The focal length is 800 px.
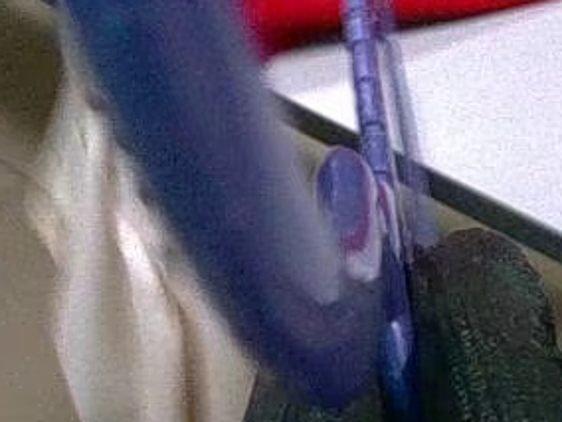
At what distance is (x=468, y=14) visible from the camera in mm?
385

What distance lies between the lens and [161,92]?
6.2cm

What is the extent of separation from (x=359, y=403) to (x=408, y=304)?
13 millimetres

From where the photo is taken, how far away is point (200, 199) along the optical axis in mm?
67

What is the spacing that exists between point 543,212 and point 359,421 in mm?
267

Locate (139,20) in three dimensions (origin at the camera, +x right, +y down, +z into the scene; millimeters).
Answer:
(-10, -14, 60)

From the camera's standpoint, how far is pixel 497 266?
8.1cm

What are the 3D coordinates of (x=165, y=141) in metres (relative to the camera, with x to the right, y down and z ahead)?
(-0.009, -0.005, 0.065)

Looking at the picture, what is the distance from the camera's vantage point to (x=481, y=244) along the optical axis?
0.291ft

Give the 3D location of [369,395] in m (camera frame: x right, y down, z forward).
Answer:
(0.008, 0.016, 0.068)

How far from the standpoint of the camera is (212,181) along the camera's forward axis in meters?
0.07

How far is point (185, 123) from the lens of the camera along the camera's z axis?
2.51 inches

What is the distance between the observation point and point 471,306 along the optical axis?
0.237 feet

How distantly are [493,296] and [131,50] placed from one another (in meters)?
0.04

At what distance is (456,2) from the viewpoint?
14.81 inches
